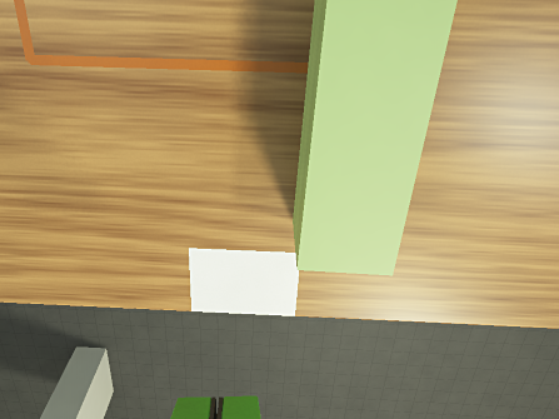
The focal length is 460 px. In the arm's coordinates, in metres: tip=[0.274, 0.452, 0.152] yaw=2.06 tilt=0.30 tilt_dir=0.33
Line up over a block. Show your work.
Block: at (364, 128)
Going straight down, the gripper lands at: (238, 243)
Error right in the image ≈ 0.042 m
Error up in the image ≈ 0.062 m
Image right, in the arm's axes = (cos(yaw), sin(yaw)) = (cos(2.06), sin(2.06)) = (-0.470, 0.883)
Image up, in the arm's axes = (-sin(yaw), cos(yaw)) = (-0.883, -0.470)
Move = error right × image right + error up × image up = 0.042 × (-0.470, 0.883) + 0.062 × (-0.883, -0.470) = (-0.074, 0.008) m
Goal = tip + move = (0.274, 0.452) + (-0.074, 0.008) = (0.200, 0.460) m
Distance to move = √((-0.074)² + 0.008²) = 0.074 m
Lined up before moving (within 0.02 m)? 0.074 ≥ 0.02, so no
